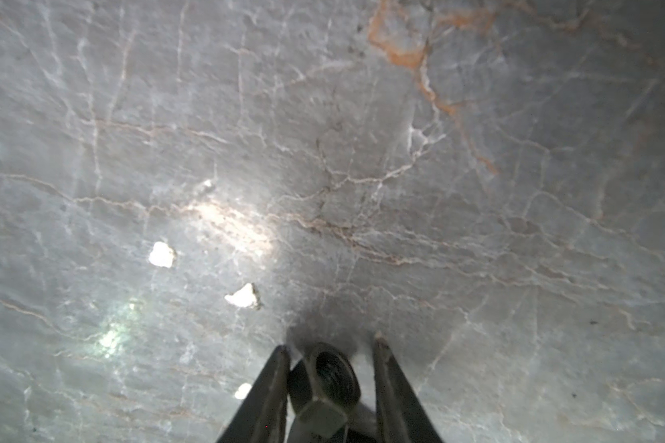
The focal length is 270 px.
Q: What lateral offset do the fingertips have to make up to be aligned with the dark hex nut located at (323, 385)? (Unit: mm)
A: left by 5
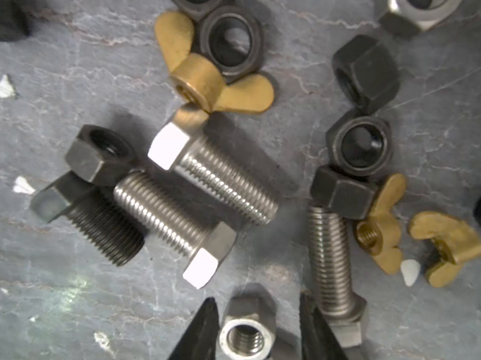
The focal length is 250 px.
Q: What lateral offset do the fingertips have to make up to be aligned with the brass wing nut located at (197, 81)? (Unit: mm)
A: left by 23
